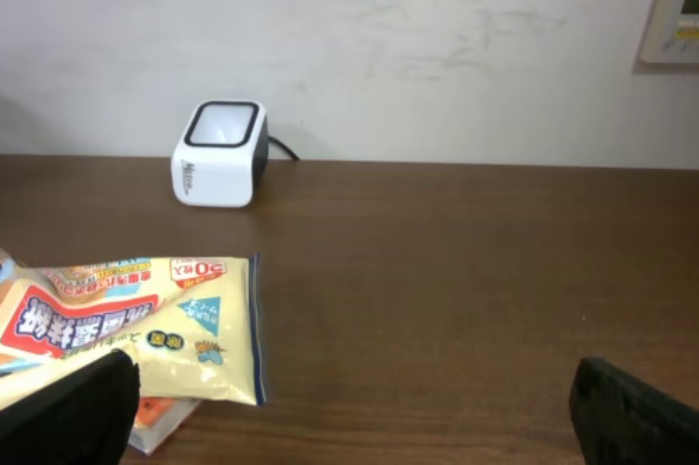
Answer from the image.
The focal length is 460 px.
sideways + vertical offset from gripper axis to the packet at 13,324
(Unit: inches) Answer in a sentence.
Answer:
The gripper should go 7.5 in to the left and 3.6 in down.
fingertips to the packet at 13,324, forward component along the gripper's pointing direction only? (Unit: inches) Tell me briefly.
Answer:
It's 5.1 in.
